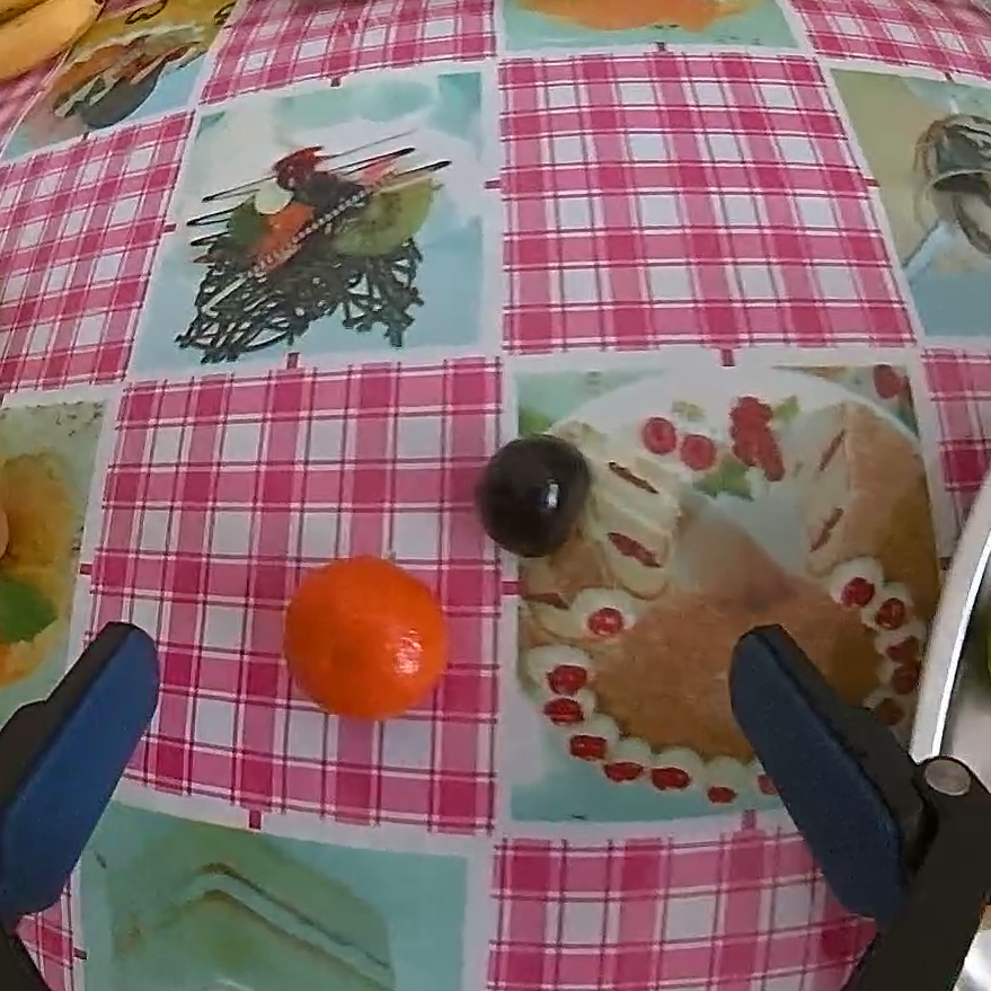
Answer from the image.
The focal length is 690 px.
Where along the depth axis is the table at pixel (680, 221), counting from the camera? -> Maybe 19.1 centimeters.
will need to grip the loose orange at pixel (365, 634), how wide is it -> About 3.6 centimeters, judging by the image.
Estimate the camera's range to the loose orange at pixel (365, 634). -> Somewhere near 13.7 centimeters.
How far is the table at pixel (680, 221) from the loose orange at pixel (365, 634)? -> About 14.6 centimeters, straight-line.
